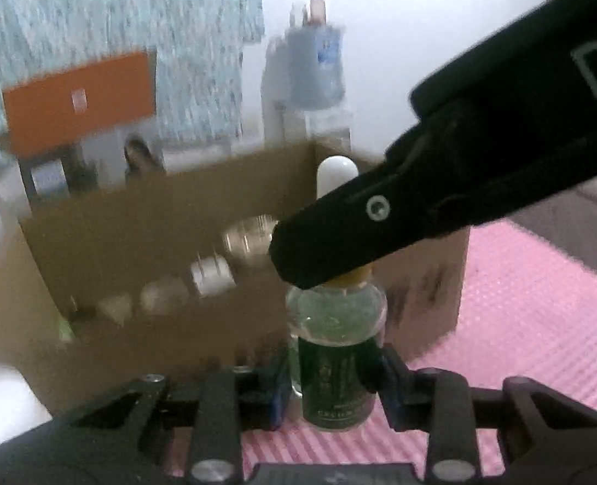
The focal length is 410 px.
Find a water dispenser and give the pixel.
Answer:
[309, 80]

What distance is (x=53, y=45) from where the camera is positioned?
1.34 m

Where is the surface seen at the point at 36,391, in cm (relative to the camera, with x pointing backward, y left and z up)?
(-15.1, 12.4, -6.7)

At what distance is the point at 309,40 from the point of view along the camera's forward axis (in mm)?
1610

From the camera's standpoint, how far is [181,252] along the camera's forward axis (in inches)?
15.45

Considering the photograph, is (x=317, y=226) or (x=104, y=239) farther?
(x=104, y=239)

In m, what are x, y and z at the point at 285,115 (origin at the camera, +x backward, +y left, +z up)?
(-1.862, 0.066, 0.601)

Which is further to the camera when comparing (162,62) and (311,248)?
(162,62)

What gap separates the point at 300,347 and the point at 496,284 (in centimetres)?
26.9

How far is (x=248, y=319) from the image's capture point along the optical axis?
191mm

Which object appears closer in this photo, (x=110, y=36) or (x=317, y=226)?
(x=317, y=226)

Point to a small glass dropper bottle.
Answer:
[336,359]

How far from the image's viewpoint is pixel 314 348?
11.5 cm

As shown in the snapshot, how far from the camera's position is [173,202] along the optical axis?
0.37 metres

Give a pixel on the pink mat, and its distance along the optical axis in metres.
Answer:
(566, 321), 0.269 metres

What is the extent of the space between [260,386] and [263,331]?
95mm

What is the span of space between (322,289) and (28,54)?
185.5 cm

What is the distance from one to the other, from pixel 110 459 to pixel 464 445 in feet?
0.21

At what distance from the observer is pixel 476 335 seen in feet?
0.90

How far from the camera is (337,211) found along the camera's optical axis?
80mm
